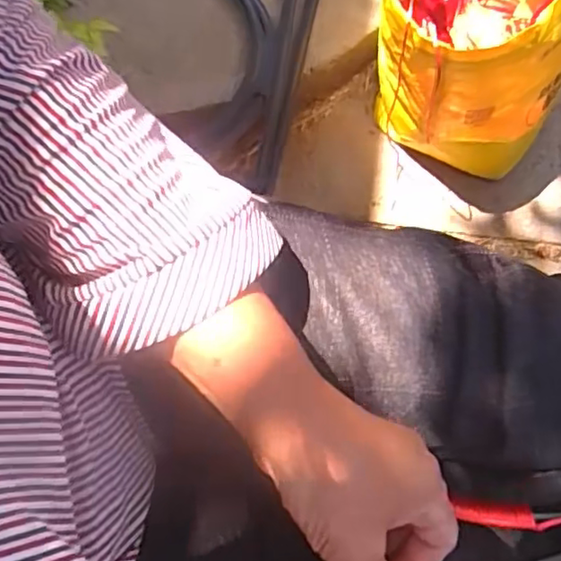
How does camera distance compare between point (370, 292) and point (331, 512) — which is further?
point (370, 292)

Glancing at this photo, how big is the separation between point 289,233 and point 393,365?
0.324 feet

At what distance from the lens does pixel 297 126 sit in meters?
0.773

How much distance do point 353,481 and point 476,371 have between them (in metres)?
0.119

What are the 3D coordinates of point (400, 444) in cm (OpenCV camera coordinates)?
(6.0, 8.1, 30.5)

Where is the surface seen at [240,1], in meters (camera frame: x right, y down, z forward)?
(-0.047, -0.331, 0.710)

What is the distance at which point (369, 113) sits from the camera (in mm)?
761

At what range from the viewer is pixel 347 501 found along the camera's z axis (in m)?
0.281

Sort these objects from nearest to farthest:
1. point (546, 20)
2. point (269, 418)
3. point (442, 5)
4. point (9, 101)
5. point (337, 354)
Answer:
point (9, 101)
point (269, 418)
point (337, 354)
point (546, 20)
point (442, 5)

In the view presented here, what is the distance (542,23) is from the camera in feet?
1.596

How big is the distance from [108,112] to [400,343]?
0.201 m

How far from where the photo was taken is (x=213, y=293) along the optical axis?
0.283 meters

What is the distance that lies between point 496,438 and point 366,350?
101mm

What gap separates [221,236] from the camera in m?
0.284

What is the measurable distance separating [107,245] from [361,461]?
149mm

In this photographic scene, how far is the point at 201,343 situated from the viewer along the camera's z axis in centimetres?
28.4

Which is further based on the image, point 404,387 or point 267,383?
point 404,387

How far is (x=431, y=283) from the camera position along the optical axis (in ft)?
1.202

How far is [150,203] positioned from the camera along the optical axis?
0.279 meters

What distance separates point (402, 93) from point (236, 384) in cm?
44.8

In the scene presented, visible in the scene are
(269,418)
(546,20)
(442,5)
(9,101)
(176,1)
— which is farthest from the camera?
(176,1)

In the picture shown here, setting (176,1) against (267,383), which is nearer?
(267,383)

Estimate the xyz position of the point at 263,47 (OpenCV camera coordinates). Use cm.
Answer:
(-1.9, -27.2, 69.7)
